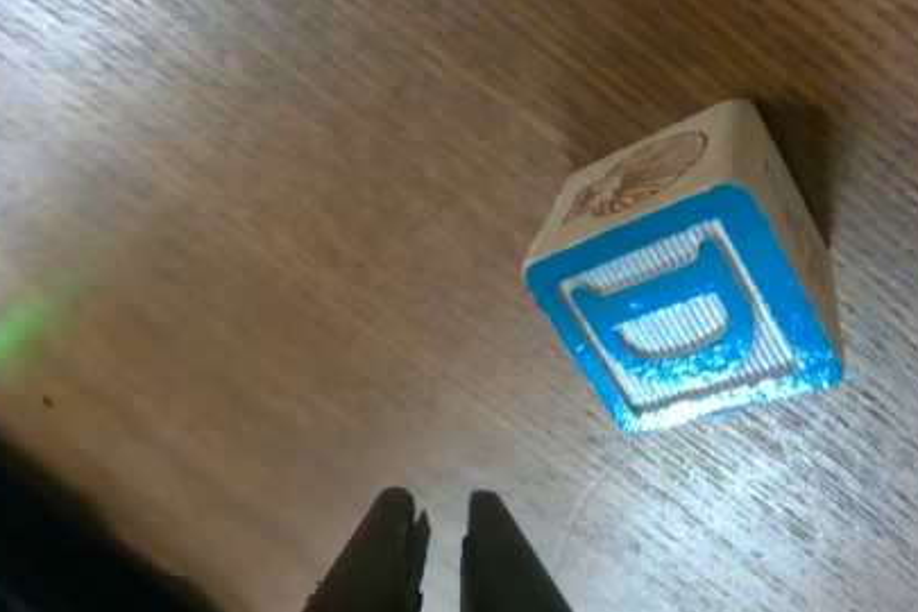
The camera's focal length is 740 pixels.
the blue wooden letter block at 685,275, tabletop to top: 3.0 centimeters
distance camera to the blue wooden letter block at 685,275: 8.8 centimeters
